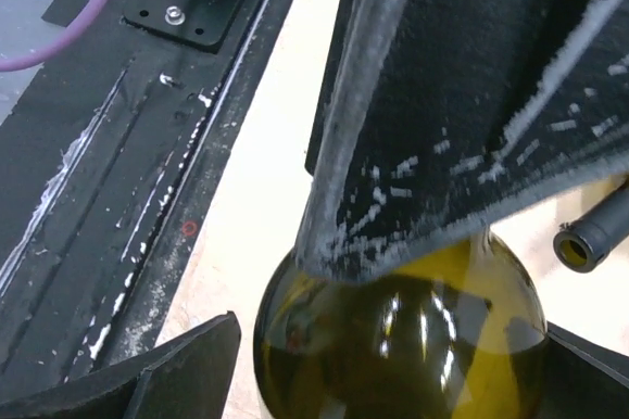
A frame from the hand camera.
By how much, and which way, is the amber wine bottle at [401, 357] off to the side of the gripper?
0.005 m right
